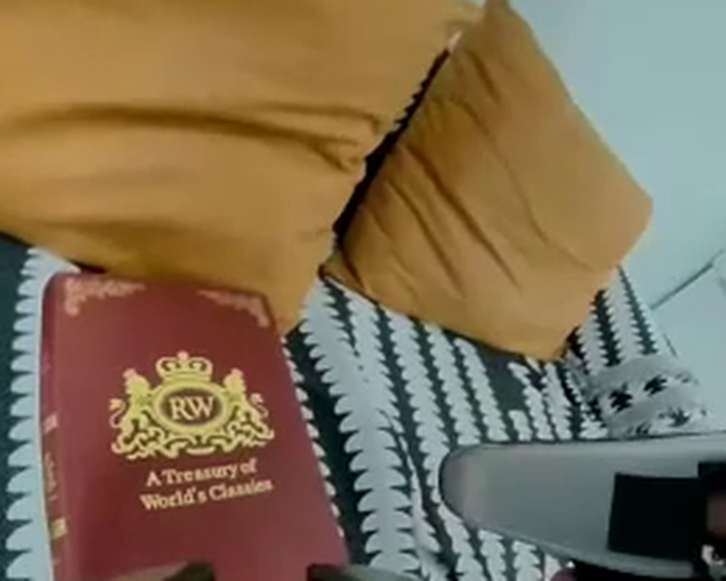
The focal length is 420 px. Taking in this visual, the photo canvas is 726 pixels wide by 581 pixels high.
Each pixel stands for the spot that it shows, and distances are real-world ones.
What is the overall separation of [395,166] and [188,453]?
1.257 feet

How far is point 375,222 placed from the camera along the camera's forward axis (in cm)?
49.8

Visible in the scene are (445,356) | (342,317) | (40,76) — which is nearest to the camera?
(40,76)

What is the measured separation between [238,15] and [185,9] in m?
0.034

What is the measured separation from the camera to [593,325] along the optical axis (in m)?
0.768

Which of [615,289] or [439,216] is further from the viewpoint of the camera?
[615,289]

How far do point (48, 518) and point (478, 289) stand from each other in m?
0.513

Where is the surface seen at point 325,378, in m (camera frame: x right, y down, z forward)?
(-0.032, 0.078, 0.369)

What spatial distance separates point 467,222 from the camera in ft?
1.651

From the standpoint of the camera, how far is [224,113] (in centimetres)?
27.3

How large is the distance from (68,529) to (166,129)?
258 millimetres

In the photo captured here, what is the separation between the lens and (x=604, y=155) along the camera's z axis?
592 mm

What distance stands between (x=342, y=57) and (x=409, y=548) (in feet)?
1.233

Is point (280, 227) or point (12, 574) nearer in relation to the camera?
point (12, 574)

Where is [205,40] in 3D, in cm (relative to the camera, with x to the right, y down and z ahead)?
(-9.3, -16.6, 24.7)

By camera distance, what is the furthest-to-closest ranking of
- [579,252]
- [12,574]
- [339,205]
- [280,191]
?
[579,252]
[339,205]
[280,191]
[12,574]

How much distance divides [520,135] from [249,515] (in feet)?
1.533

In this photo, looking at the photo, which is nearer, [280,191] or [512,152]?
[280,191]

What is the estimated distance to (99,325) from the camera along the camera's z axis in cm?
23.0

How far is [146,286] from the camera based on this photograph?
0.886ft

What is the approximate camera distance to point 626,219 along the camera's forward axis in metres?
0.679

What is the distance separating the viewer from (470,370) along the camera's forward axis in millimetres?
555

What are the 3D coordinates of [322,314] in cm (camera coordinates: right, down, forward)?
(-4.0, 2.4, 42.8)
